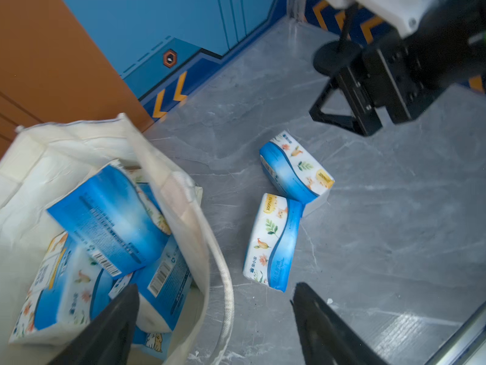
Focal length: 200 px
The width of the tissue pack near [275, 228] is 2.7 inches.
